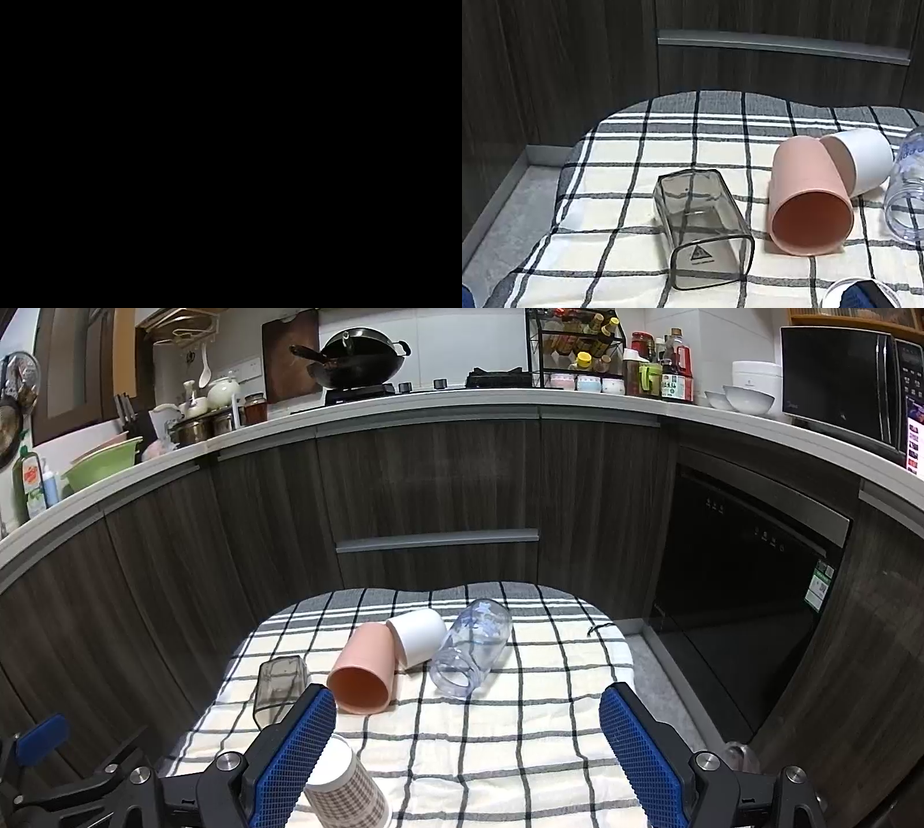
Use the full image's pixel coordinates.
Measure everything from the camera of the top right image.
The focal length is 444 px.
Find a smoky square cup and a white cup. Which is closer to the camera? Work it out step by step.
Smoky square cup: pixel (700, 229), depth ≈ 33.8 cm
White cup: pixel (862, 157), depth ≈ 39.6 cm
Comparison: 33.8 < 39.6
Closer: smoky square cup
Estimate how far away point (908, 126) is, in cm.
54.1
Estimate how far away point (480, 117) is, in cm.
98.0
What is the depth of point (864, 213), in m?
0.416
